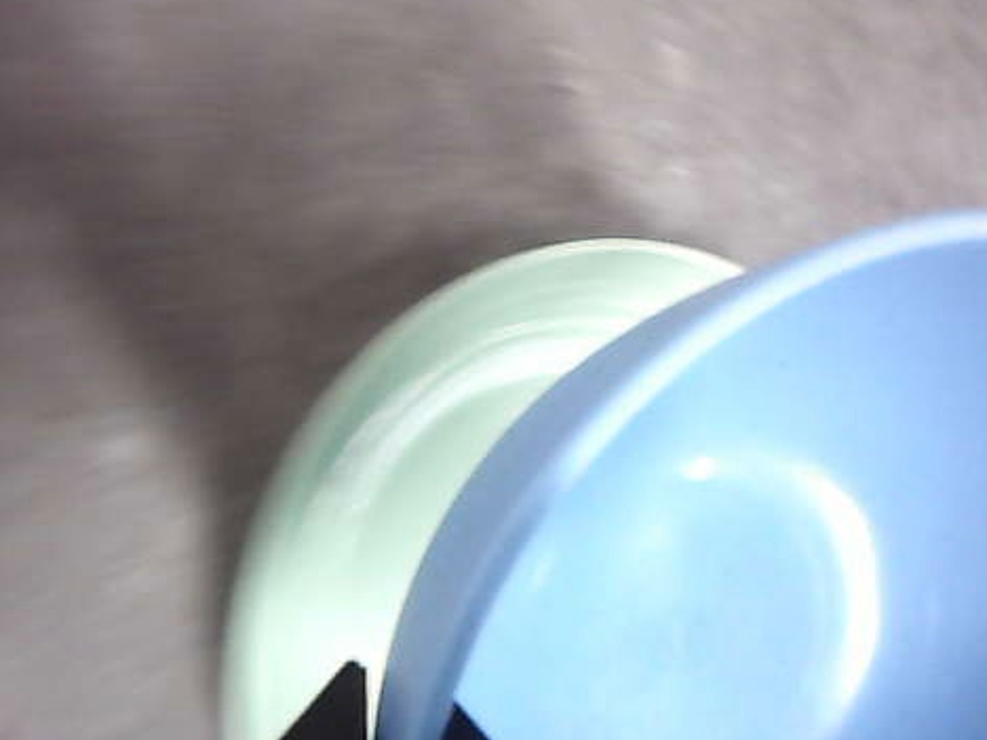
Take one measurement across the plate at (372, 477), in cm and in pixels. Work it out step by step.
True size ≈ 15.2 cm
Opposite edges: (221, 734), (601, 241)
Apparent size = √((601 − 221)² + (734 − 241)²) = 622 px
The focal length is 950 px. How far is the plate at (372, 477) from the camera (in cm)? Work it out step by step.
Depth = focal length × true size ÷ apparent size = 950 × 15.2 ÷ 622 = 23.2 cm
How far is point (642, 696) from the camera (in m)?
0.169
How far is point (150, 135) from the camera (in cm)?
22.0
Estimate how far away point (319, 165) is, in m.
0.234
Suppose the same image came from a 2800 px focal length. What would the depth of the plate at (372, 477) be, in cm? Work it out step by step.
Depth = focal length × true size ÷ apparent size = 2800 × 15.2 ÷ 622 = 68.4 cm
